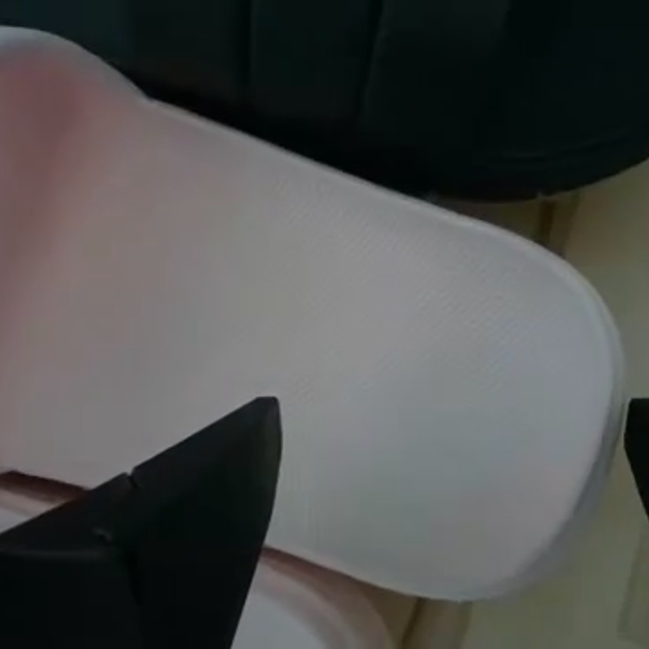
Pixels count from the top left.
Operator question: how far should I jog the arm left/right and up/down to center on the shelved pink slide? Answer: left by 9.0 centimeters; up by 1.7 centimeters
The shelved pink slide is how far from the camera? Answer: about 15.7 centimeters
